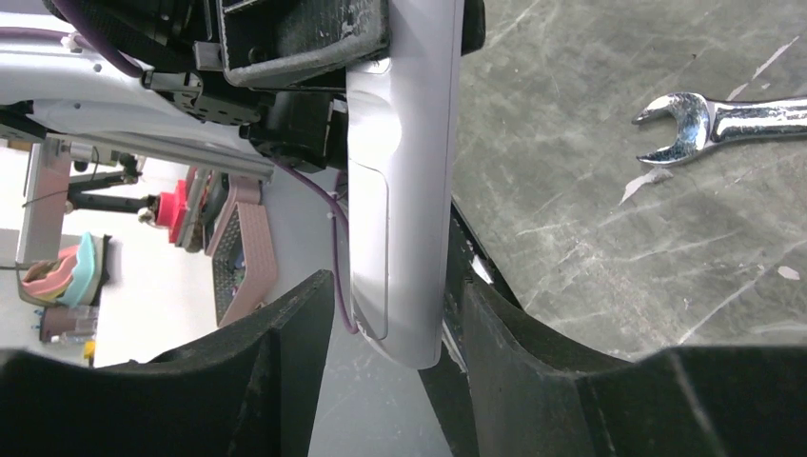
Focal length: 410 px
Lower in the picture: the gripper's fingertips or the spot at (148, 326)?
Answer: the spot at (148, 326)
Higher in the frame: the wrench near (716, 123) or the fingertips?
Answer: the wrench near (716, 123)
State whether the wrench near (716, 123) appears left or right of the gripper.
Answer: right
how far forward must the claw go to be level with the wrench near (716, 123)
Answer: 0.104m
